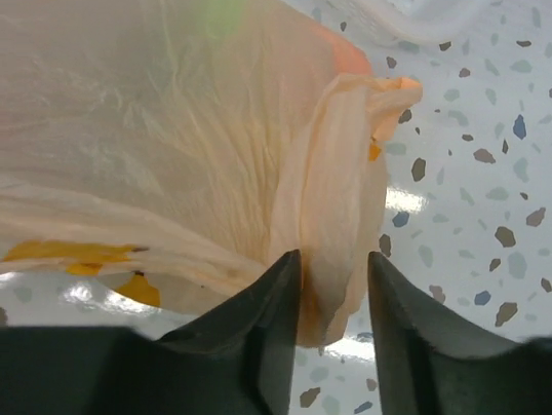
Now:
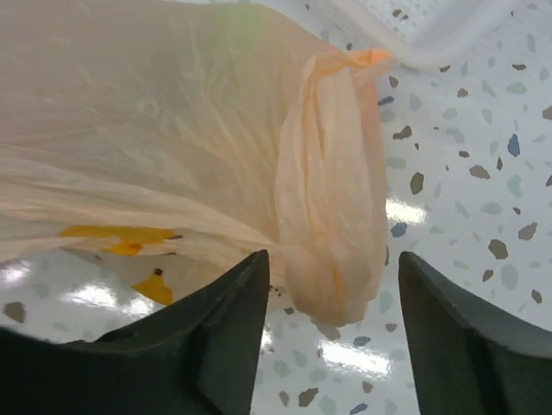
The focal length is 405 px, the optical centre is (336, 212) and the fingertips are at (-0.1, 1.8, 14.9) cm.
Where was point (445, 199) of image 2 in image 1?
[449, 186]
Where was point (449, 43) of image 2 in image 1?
[450, 18]
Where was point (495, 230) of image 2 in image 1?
[501, 217]
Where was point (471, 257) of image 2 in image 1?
[477, 246]
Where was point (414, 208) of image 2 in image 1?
[416, 195]
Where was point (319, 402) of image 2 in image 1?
[322, 401]
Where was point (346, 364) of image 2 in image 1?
[348, 361]
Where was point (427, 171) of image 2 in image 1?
[429, 156]
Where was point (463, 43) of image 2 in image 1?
[464, 18]
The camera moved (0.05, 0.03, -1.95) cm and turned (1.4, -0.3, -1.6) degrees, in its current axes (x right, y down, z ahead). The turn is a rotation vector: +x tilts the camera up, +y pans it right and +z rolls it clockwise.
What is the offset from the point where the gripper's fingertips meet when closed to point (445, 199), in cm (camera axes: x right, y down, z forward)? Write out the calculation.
Match in image 1: (449, 186)
Lens distortion: small
With the camera's turn undone = (449, 186) rotated by (-1.4, 0.3, 1.6) degrees = (452, 199)
Shift in x = 452 - 445 = 7 px, too small to triangulate
Depth by eye ≈ 37.1 cm
Right of the camera = (x - centre x) * depth / focal length = (445 - 336) * 37.1 / 405 = 10.0 cm
Down from the camera = (y - centre y) * depth / focal length = (199 - 212) * 37.1 / 405 = -1.2 cm
From the fingertips = (right, down, depth) - fingertips = (10.0, -1.2, 37.1) - (-0.1, 1.8, 14.9) = (10.1, -3.0, 22.2) cm
If I closed now, would that point be between the fingertips? no
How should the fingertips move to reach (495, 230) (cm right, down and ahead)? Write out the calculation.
Match in image 1: (501, 217)
Lens distortion: small
With the camera's turn undone = (501, 217) rotated by (-1.4, 0.3, 1.6) degrees = (503, 232)
Shift in x = 503 - 495 = 8 px, too small to triangulate
Depth by eye ≈ 37.4 cm
Right of the camera = (x - centre x) * depth / focal length = (495 - 336) * 37.4 / 405 = 14.7 cm
Down from the camera = (y - centre y) * depth / focal length = (230 - 212) * 37.4 / 405 = 1.7 cm
From the fingertips = (right, down, depth) - fingertips = (14.7, 1.7, 37.4) - (-0.1, 1.8, 14.9) = (14.8, -0.1, 22.5) cm
If I closed now, would that point be between the fingertips? no
